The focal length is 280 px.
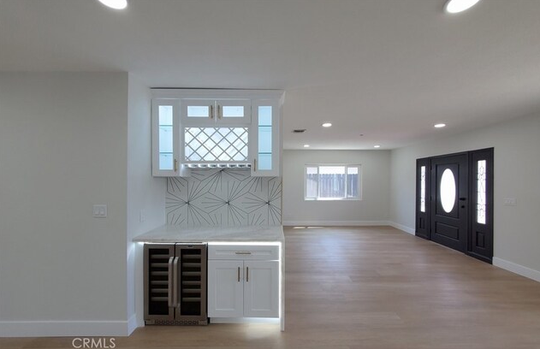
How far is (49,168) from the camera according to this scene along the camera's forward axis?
8.25 ft

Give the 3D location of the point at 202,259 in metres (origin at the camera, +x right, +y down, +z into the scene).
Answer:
(-0.65, 0.82, 2.65)

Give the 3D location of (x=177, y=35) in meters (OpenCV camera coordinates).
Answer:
(-0.62, -0.94, 1.85)

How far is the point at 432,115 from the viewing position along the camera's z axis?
3.97 metres

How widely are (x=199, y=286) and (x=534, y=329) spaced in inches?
130

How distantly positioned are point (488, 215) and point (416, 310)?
9.84 ft

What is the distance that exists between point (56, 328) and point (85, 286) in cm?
45

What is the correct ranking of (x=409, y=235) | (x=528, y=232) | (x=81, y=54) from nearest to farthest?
(x=81, y=54) < (x=528, y=232) < (x=409, y=235)

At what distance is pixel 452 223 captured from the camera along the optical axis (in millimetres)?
5900

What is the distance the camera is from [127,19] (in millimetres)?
1678

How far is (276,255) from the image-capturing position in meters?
2.65

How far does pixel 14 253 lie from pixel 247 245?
2.10 m

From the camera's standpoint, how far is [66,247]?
250 centimetres

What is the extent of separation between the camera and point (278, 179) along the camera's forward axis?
3.26 meters

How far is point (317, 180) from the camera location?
8764 millimetres

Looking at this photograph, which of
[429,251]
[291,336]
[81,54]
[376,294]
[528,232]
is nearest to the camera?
[81,54]

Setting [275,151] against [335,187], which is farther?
[335,187]

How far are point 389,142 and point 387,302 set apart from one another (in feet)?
15.0

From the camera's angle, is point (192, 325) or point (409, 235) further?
point (409, 235)

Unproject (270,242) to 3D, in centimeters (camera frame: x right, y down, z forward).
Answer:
(1, 65, 263)

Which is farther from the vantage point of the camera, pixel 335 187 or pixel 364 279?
pixel 335 187

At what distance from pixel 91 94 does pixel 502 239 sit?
618cm

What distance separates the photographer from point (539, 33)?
5.93 feet
